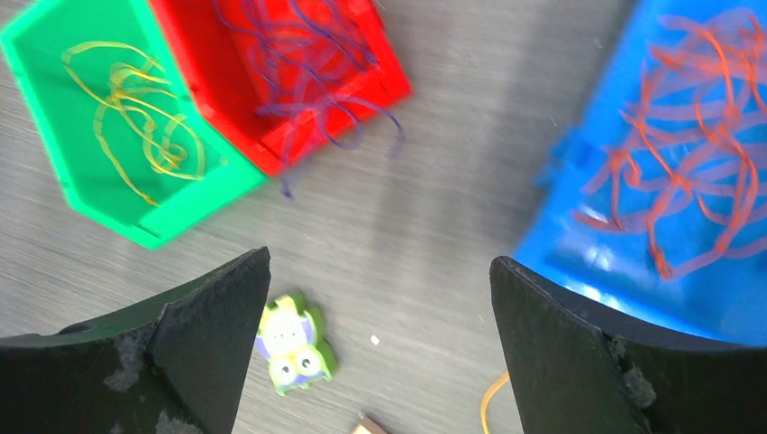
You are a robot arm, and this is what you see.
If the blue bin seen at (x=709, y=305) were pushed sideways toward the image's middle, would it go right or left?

left

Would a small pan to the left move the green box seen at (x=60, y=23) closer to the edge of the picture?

no

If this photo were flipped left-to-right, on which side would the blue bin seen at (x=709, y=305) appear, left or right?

left

